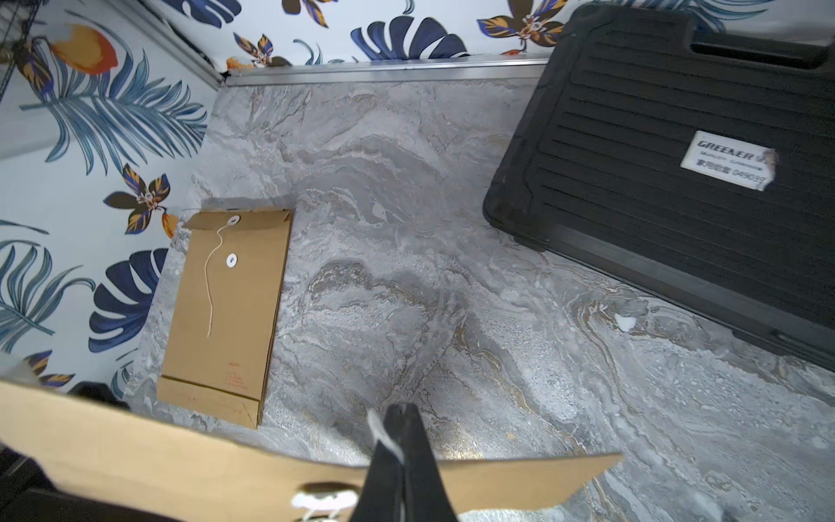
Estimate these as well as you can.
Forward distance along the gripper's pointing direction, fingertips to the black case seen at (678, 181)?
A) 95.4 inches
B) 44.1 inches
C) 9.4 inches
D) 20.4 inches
C

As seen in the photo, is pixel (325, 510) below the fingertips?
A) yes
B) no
A

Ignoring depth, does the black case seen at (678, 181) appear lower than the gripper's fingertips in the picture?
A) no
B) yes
A

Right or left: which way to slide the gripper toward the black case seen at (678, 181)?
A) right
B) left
A

